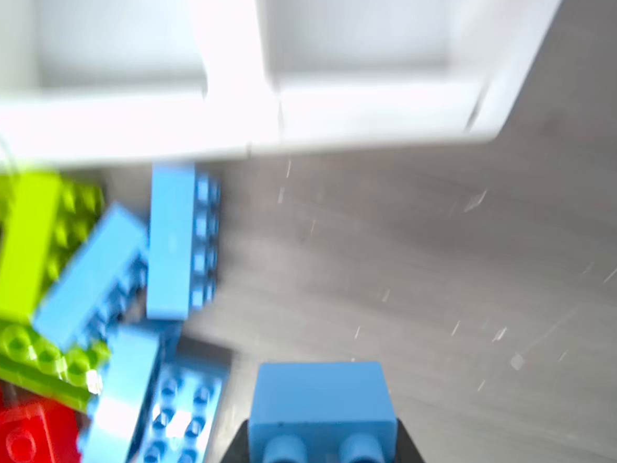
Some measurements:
- In a NumPy image array indexed as img[row, col] with row 0 at the top, is the row index of the light blue brick seen at 84,303 smaller than that of the lime brick seen at 56,207?
- No
- Measuring sideways from the lime brick seen at 56,207, which edge of the frame, right or left, could a ruler reach only in the longest distance?
- Right
